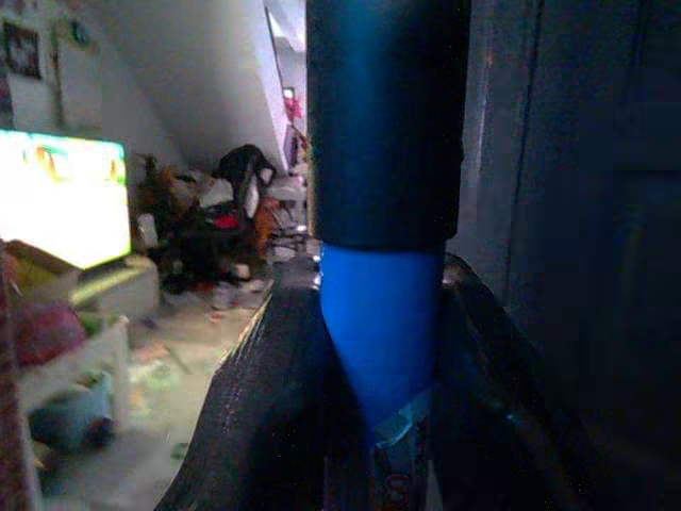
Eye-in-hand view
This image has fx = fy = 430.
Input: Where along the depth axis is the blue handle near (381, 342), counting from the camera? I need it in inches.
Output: Roughly 2.6 inches.
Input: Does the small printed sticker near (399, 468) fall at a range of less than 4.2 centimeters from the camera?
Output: No.
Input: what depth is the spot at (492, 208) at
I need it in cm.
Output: 65.9 centimeters, roughly.
